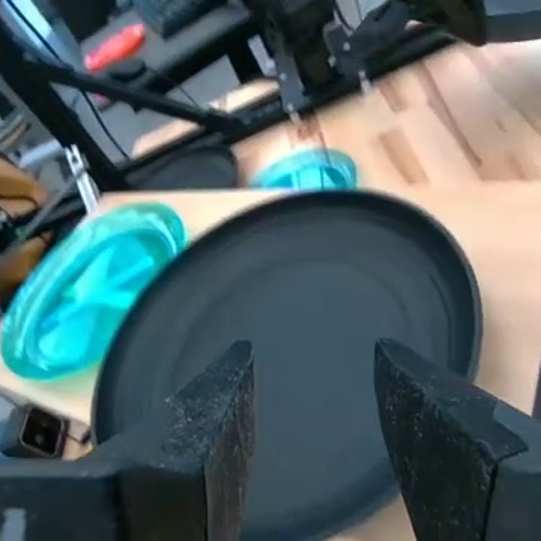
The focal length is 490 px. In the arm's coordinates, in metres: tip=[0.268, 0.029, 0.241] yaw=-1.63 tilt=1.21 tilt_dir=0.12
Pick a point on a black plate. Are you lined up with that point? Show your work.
Black plate: pixel (332, 271)
Going straight down, the gripper lands: below the image
Error right in the image ≈ -0.019 m
Error up in the image ≈ 0.121 m
Image right, in the arm's axes = (cos(yaw), sin(yaw)) = (cos(-1.63), sin(-1.63)) = (-0.059, -0.998)
Image up, in the arm's axes = (-sin(yaw), cos(yaw)) = (0.998, -0.059)
Move = error right · image right + error up · image up = -0.019 · (-0.059, -0.998) + 0.121 · (0.998, -0.059) = (0.122, 0.012) m
Goal = tip + move = (0.268, 0.029) + (0.122, 0.012) = (0.390, 0.041) m
Distance to move = √(0.122² + 0.012²) = 0.123 m
Lined up (within 0.02 m)? 0.123 ≥ 0.02, so no
